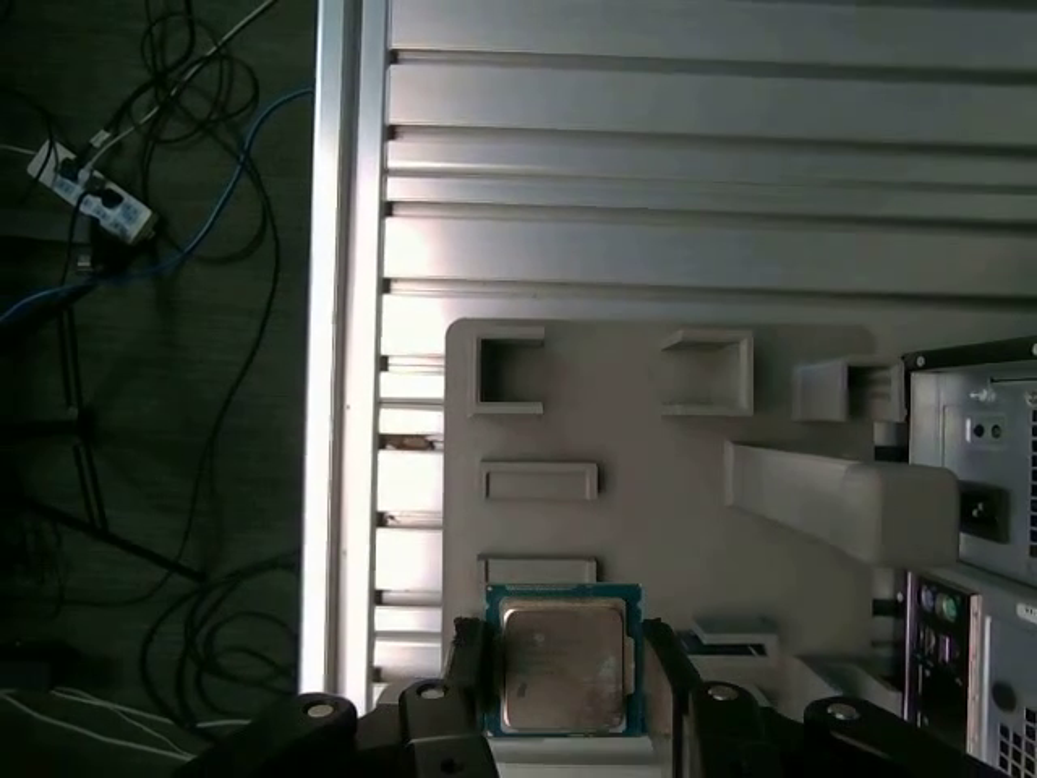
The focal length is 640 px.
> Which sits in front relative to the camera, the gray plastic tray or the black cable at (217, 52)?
The gray plastic tray
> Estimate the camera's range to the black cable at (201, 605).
Approximately 46.1 inches
